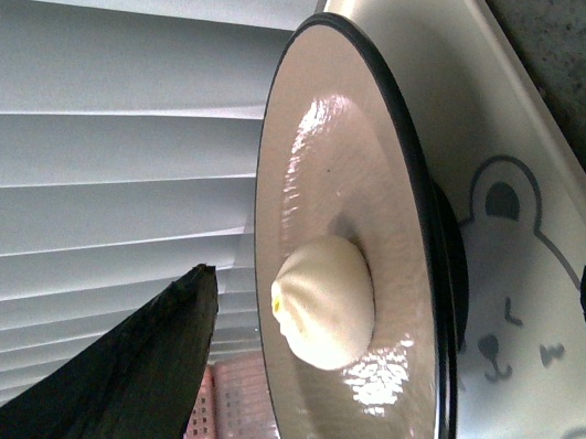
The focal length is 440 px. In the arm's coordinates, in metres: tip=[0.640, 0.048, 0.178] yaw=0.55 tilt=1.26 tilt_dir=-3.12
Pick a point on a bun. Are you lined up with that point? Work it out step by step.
Bun: pixel (326, 301)
Going straight down, the gripper lands at: (425, 274)
Error right in the picture ≈ -0.080 m
Error up in the picture ≈ -0.029 m
Picture right, in the arm's axes = (cos(yaw), sin(yaw)) = (cos(0.55), sin(0.55)) = (0.853, 0.523)
Picture up, in the arm's axes = (-sin(yaw), cos(yaw)) = (-0.523, 0.853)
Move = error right * picture right + error up * picture up = -0.080 * (0.853, 0.523) + (-0.029) * (-0.523, 0.853) = (-0.053, -0.067) m
Target = tip + move = (0.640, 0.048) + (-0.053, -0.067) = (0.587, -0.019) m
Length of the move = sqrt((-0.053)^2 + (-0.067)^2) = 0.085 m
Lined up (within 0.02 m)? 0.085 >= 0.02, so no
